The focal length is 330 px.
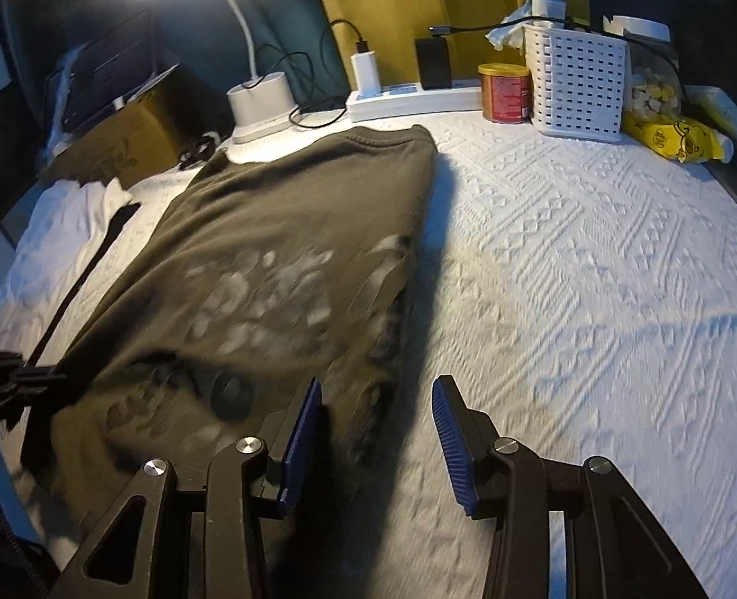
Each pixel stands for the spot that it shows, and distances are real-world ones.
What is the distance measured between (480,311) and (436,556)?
0.112 metres

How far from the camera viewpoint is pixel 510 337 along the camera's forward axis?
0.139 meters

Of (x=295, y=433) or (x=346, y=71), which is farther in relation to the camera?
(x=346, y=71)

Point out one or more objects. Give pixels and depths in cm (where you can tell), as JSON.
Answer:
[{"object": "white perforated basket", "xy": [574, 87], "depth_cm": 21.2}, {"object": "red can", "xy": [505, 92], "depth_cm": 26.7}, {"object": "white textured cover", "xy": [619, 280], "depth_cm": 14.1}, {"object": "yellow packet", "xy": [672, 137]}, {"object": "white charger", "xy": [365, 71], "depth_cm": 32.7}, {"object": "cardboard box", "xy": [121, 132], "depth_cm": 32.8}]

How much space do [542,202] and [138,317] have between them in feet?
0.912

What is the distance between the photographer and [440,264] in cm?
17.8

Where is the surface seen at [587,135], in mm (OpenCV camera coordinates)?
(217, -164, 242)

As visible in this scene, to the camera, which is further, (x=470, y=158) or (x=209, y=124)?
(x=209, y=124)

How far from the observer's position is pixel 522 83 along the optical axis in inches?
10.09

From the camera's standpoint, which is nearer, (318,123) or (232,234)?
(232,234)

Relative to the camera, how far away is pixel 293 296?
162mm

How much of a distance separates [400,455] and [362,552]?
0.042 meters

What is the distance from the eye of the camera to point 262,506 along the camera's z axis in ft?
0.209

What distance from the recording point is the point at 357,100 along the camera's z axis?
0.342m

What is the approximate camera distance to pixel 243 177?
24.2cm

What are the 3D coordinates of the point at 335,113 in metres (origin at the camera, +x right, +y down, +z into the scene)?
(-0.047, -0.258, 0.400)

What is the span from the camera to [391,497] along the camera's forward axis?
107mm

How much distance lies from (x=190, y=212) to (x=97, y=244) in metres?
0.184
